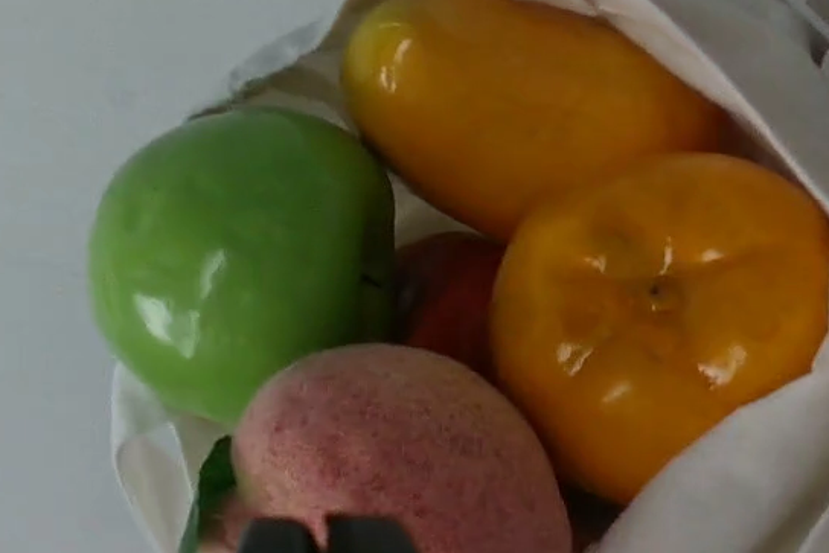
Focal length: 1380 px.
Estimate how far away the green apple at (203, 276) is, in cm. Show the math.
Actual size ≈ 8.0 cm
Opposite edges: (102, 334), (385, 172)
Size in the image = √((385 - 102)² + (334 - 172)²) = 326 px
Distance = focal length × actual size / size in the image = 1380 × 8.0 / 326 = 33.9 cm
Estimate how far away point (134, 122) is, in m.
0.628
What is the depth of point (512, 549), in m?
0.268
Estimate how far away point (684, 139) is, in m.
0.327
